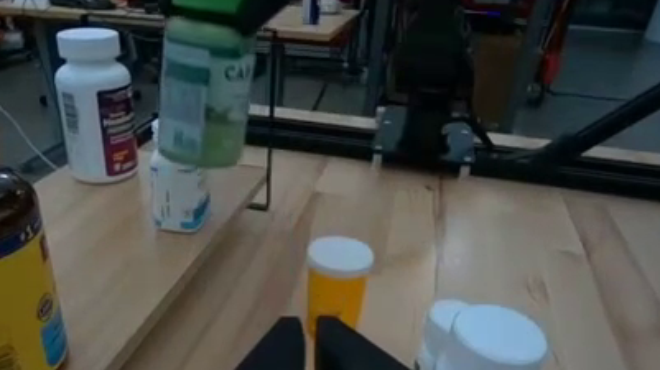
Determine which object is narrower in real life: the small white bottle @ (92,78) or the white cap @ (499,347).
Answer: white cap
Which way, up or down in the image, would the white cap @ (499,347) have to slide to end up at the small white bottle?
Answer: up
If the white cap @ (499,347) stays put, which way does the small white bottle go to reach it, right or left?
Answer: right
With respect to the white cap @ (499,347), where is the small white bottle in depth from the camera: closer or farther?
Answer: farther
